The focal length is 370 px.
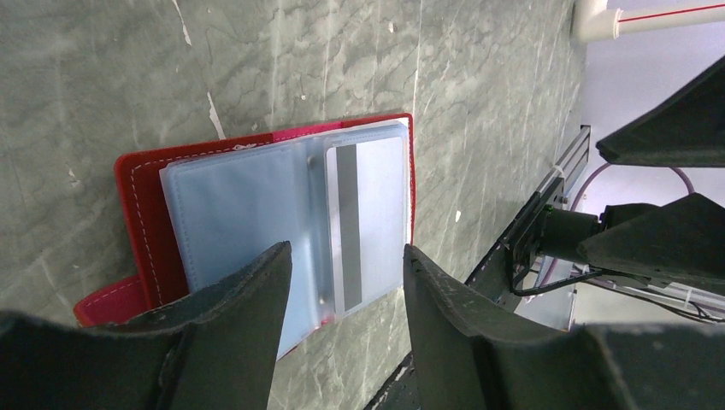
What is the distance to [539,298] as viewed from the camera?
578mm

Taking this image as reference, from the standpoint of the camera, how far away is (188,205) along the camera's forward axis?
4.67 inches

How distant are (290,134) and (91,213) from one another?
7.7cm

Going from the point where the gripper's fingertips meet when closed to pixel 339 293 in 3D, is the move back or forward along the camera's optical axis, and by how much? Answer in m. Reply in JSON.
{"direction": "forward", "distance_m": 0.037}

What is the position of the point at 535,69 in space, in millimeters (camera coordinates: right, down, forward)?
(185, -146, 389)

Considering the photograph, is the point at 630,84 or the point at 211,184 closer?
the point at 211,184

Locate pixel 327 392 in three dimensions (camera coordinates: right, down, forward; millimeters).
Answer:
(-20, 109, 216)

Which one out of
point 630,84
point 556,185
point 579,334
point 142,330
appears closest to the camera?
point 579,334

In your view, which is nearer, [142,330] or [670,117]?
[142,330]

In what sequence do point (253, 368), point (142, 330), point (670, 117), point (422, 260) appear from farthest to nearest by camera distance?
1. point (670, 117)
2. point (422, 260)
3. point (253, 368)
4. point (142, 330)

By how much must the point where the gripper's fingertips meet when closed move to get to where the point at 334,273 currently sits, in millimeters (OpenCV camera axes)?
(-7, 15, 32)

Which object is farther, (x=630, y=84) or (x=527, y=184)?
(x=630, y=84)

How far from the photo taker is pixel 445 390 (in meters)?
0.07

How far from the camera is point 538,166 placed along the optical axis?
45.8 cm

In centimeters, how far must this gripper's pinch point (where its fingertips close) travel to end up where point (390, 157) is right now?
6.6

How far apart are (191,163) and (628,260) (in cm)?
20.6

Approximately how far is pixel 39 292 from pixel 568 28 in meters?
0.55

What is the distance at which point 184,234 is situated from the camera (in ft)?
0.39

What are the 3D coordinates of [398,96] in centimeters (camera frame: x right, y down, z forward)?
(2.2, -6.6, 21.8)

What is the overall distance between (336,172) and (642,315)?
3.073 feet

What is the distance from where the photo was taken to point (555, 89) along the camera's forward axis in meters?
0.45

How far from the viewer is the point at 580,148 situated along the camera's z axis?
2.014 feet

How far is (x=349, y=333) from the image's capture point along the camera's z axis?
0.728 feet

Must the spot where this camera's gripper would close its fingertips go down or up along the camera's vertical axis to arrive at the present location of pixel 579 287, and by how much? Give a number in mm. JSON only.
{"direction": "down", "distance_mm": 170}

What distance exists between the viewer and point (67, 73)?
10.2 cm

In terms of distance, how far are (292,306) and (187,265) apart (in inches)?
2.31
